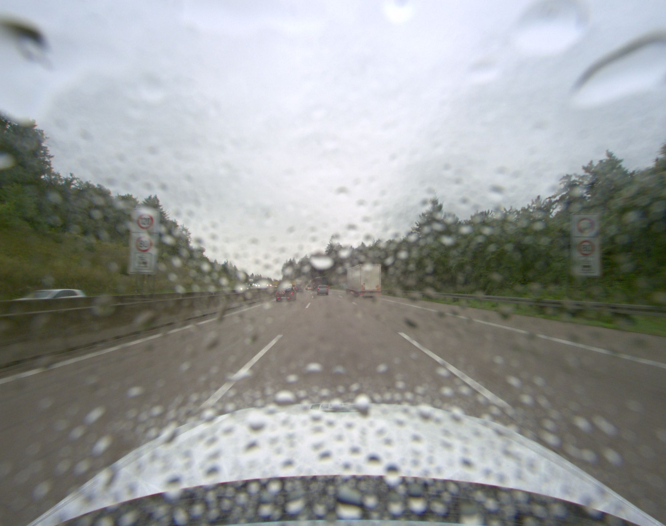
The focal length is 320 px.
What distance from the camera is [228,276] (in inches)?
593

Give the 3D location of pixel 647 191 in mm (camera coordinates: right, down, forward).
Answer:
(13949, -3114, 14281)

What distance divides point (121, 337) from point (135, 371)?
4708 mm

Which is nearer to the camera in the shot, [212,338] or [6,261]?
[212,338]

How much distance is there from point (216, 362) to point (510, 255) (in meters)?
26.2

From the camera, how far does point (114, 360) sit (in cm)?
691

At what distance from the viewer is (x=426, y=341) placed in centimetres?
838

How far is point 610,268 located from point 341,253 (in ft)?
79.5

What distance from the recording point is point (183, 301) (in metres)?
14.4

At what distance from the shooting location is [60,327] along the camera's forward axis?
25.1 ft

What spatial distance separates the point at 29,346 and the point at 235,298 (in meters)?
16.1

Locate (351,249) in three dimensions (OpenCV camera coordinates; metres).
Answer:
(2.07, -1.42, 36.78)

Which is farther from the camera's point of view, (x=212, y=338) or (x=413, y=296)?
(x=413, y=296)

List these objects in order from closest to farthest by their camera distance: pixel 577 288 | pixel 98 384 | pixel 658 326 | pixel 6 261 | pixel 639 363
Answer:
pixel 98 384 → pixel 639 363 → pixel 658 326 → pixel 577 288 → pixel 6 261

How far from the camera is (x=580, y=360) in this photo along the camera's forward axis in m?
5.96

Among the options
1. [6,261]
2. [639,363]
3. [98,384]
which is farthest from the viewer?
[6,261]

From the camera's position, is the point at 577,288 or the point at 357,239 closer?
the point at 577,288

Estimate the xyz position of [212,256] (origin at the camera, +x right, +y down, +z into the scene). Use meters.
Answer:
(-5.72, -0.29, 15.03)

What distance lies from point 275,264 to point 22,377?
23121 mm

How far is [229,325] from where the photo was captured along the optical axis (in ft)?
43.2

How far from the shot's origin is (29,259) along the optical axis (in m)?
37.2

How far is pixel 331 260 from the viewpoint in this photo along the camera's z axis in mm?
36888

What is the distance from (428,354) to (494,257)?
23433 mm
